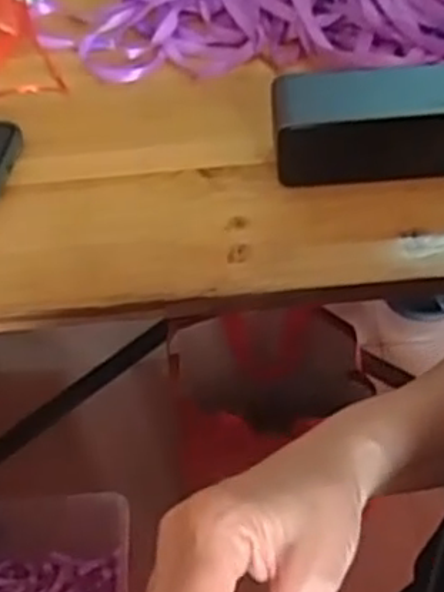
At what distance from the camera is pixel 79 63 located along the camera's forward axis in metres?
0.635

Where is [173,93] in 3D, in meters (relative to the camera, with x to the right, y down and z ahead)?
(-0.034, -0.143, 0.618)

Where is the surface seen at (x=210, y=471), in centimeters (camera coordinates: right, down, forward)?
(-1.3, 20.9, 102.3)

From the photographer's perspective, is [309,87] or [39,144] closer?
[309,87]

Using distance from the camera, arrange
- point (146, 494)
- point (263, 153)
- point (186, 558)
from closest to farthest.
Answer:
point (186, 558) → point (263, 153) → point (146, 494)

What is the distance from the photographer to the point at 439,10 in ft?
2.046

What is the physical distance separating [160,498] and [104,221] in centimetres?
62.9

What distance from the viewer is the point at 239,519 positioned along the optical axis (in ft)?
1.090

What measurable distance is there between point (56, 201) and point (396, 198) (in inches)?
8.56

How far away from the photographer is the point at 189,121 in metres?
0.597

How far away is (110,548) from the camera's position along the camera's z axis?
1148 mm

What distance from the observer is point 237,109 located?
0.595 metres

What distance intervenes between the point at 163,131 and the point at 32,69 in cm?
12.6

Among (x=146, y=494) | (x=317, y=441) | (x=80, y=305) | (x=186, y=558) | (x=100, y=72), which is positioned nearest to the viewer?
(x=186, y=558)

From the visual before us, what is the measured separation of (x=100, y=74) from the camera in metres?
0.630

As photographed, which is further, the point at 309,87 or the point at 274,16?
the point at 274,16

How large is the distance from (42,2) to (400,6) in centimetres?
27.5

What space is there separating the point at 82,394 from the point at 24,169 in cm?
63.6

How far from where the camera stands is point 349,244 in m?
0.516

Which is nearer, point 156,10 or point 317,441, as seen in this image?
point 317,441

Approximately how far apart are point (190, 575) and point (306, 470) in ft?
0.226

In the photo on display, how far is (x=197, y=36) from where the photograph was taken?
64.6cm

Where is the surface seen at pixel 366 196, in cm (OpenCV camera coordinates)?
(9.3, -6.4, 55.0)
